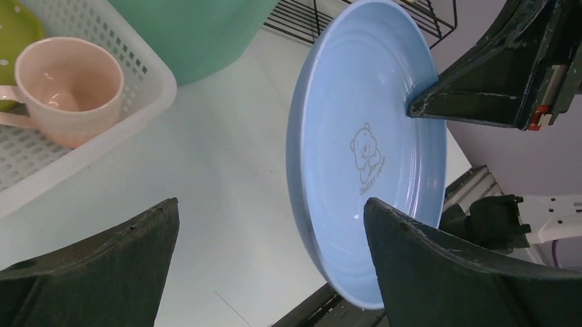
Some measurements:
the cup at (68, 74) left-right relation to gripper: left
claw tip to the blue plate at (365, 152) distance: 10.5 cm
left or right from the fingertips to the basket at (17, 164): left
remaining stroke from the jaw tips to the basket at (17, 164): 12.8 cm
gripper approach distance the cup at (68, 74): 21.2 cm
